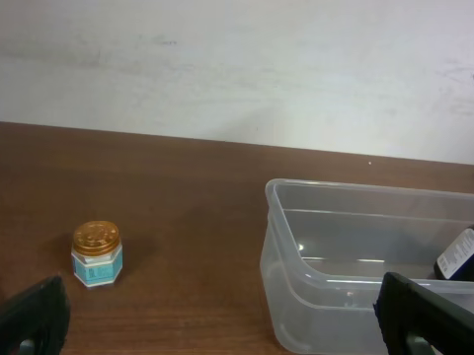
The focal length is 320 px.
Question: Does moving the gripper forward 10 centimeters result in the fingertips stopping short of the container at x=351, y=232? Reply YES or NO.
Answer: YES

Question: In this gripper-camera shot, is the jar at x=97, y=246 positioned more than 40 centimeters from the fingertips, measured point to point? Reply YES or NO.
Answer: NO

Question: which way does the container at x=351, y=232 need to move to get to the jar? left or right?
Answer: Left

